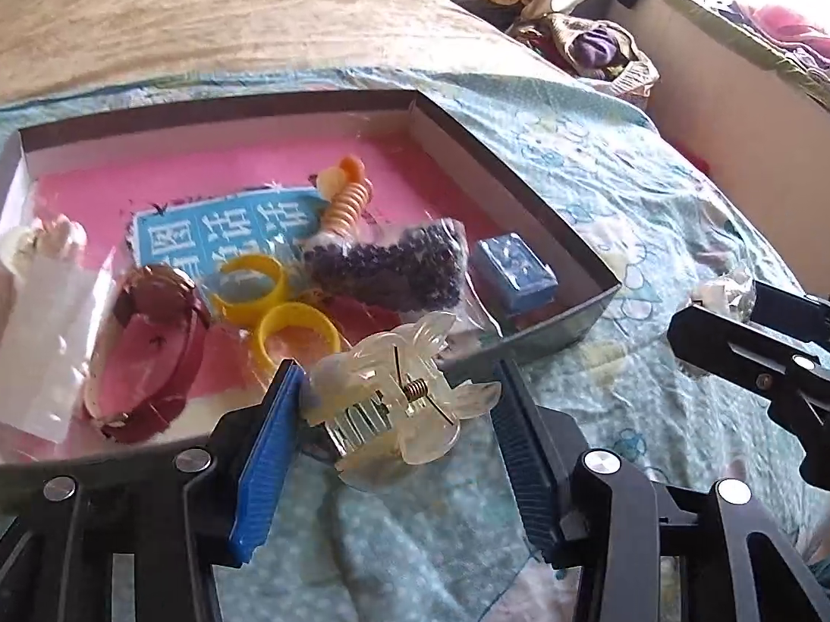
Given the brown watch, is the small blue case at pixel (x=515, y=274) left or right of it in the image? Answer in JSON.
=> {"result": "right"}
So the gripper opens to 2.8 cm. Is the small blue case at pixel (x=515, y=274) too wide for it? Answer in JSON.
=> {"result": true}
